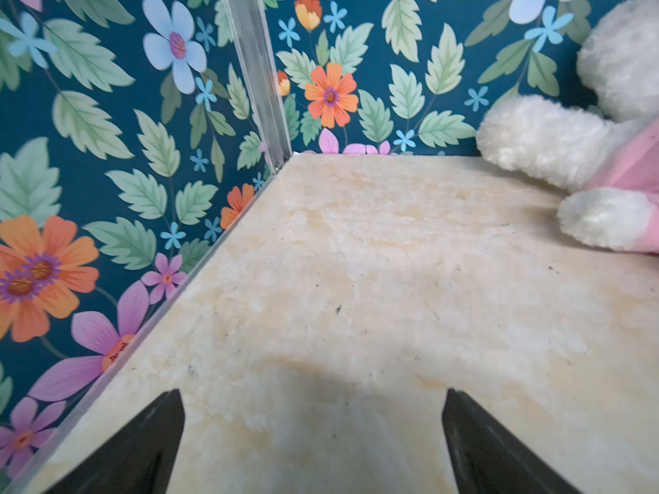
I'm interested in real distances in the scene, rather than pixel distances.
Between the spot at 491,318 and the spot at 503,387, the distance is 5.0 cm.
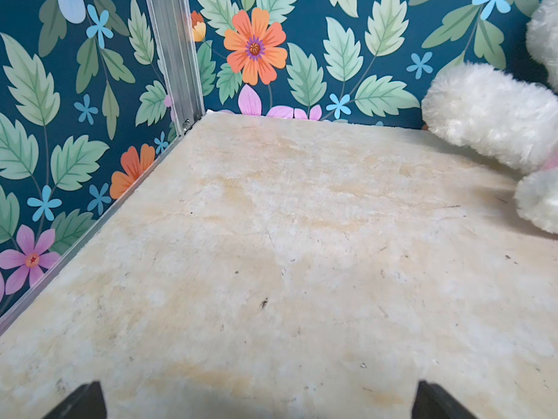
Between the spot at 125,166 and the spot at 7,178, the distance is 14.1 cm.
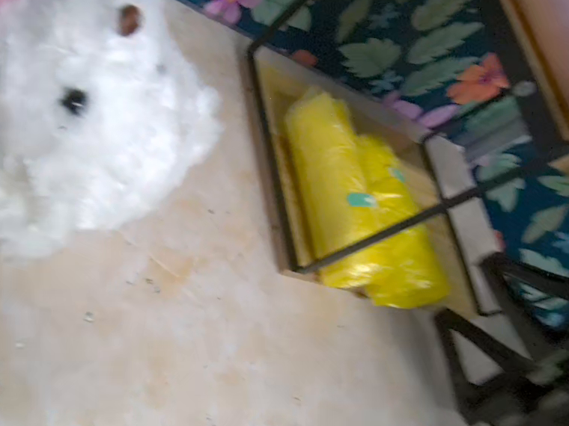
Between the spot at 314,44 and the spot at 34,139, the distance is 46.3 cm.
